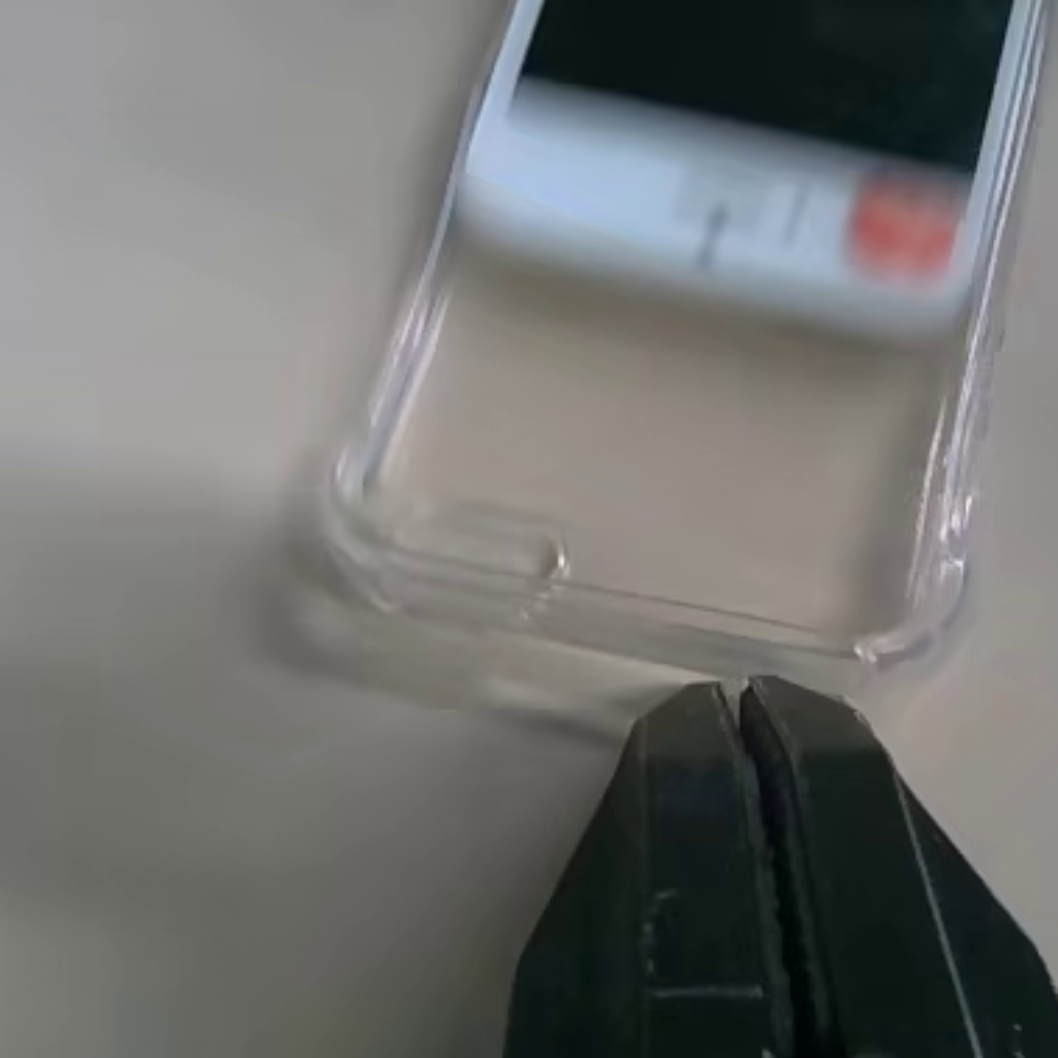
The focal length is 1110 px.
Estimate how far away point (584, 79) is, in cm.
11.6
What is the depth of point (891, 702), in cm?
9.9
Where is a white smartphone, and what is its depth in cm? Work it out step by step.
Location: (794, 154)
Endpoints: (462, 166), (1006, 166)
Size in the image = 1006 − 462 = 544 px
True size ≈ 5.6 cm
Depth = focal length × true size ÷ size in the image = 1110 × 5.6 ÷ 544 = 11.4 cm
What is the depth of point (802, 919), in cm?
6.3
